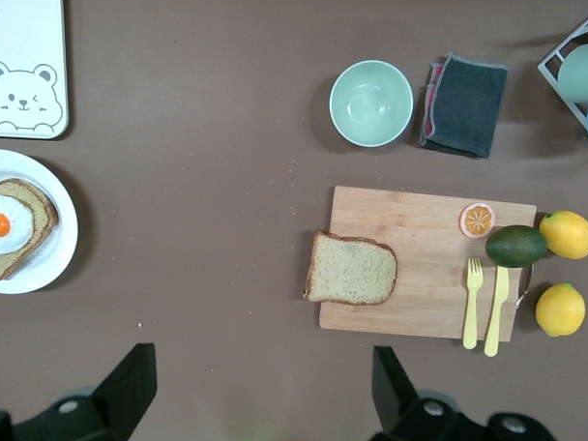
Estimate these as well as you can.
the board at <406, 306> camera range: 62.5 centimetres
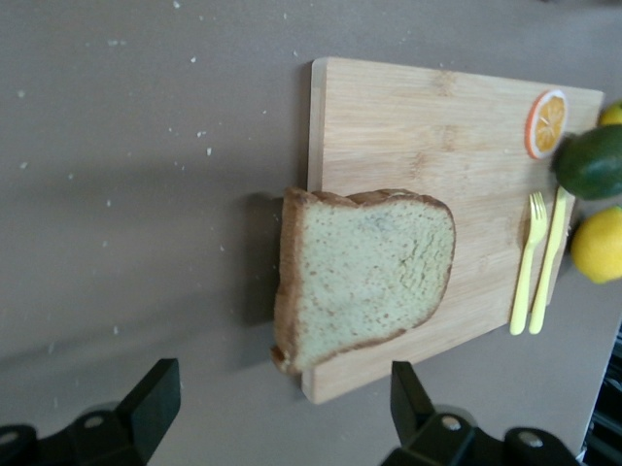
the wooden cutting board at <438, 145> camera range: 27.0 centimetres
